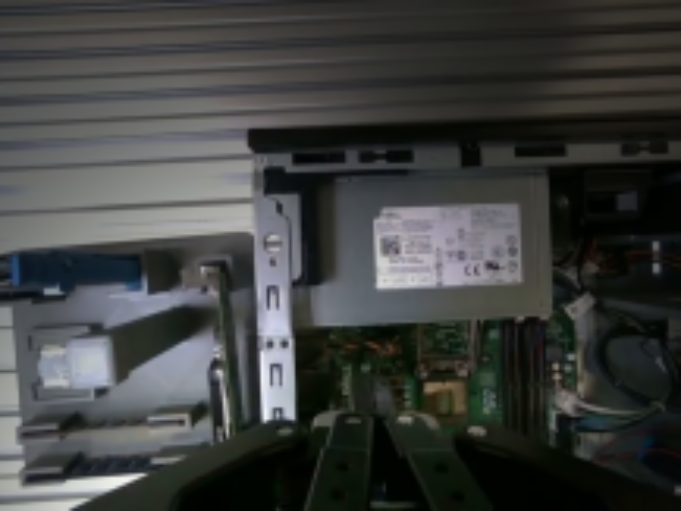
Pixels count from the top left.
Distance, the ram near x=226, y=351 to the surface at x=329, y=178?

~153 mm

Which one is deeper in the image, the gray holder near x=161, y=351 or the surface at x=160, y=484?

the gray holder near x=161, y=351

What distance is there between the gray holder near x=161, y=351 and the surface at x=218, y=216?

~127 mm

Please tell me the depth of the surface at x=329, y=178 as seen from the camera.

~216 mm

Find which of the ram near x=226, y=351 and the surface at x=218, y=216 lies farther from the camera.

the surface at x=218, y=216

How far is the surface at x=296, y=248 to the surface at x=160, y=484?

~134 mm

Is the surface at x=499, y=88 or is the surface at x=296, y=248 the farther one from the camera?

the surface at x=499, y=88

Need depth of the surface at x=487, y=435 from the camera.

~107 mm

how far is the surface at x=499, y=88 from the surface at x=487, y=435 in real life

~345 mm

